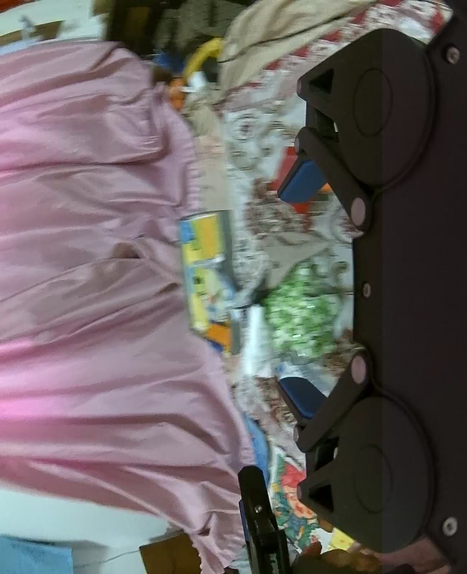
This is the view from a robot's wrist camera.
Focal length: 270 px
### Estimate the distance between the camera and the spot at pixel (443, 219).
around 36 mm

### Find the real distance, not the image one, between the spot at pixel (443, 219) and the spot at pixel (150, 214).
around 855 mm

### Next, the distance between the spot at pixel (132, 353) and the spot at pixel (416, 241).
around 848 mm

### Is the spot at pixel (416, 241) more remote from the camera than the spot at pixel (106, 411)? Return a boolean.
false

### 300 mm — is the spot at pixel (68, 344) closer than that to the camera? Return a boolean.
false

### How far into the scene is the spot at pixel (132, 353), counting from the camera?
around 782 mm

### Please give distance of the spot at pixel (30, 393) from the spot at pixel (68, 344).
around 228 mm

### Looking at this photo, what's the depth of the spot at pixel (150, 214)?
around 810 mm

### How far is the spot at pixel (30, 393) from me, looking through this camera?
around 625 mm

